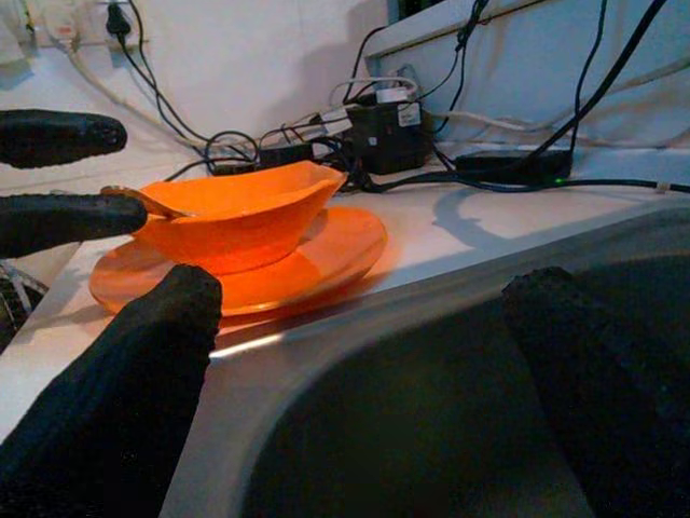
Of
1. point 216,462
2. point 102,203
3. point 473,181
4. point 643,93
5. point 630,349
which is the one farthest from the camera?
point 473,181

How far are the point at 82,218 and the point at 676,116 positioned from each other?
455 millimetres

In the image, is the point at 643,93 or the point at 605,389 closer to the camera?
the point at 605,389

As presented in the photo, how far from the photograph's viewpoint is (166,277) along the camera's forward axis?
3.72 inches

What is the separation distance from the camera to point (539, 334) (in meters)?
0.086

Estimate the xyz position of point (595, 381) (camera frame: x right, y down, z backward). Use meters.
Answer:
(0.041, 0.021, -0.070)

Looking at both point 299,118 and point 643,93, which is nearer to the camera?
point 643,93

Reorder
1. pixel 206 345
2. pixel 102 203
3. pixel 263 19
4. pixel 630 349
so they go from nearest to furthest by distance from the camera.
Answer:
pixel 630 349
pixel 206 345
pixel 102 203
pixel 263 19

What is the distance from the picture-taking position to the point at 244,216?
0.251 metres

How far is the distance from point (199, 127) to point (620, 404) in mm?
793

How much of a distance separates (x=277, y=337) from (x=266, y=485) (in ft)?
0.269

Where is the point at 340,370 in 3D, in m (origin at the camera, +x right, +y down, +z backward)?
(-0.003, 0.057, -0.207)

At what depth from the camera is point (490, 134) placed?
0.579 m

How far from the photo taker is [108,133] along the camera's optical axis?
7.65 inches

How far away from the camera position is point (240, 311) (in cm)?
23.3

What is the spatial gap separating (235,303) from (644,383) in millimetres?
213

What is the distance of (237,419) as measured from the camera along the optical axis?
0.168m

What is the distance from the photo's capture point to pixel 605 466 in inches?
2.68

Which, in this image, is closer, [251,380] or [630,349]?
[630,349]

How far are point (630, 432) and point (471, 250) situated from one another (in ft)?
0.844

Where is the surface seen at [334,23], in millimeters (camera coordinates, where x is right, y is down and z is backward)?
(-22, -427, -807)

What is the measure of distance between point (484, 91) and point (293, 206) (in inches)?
16.32

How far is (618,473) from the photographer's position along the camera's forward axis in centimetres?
6.6
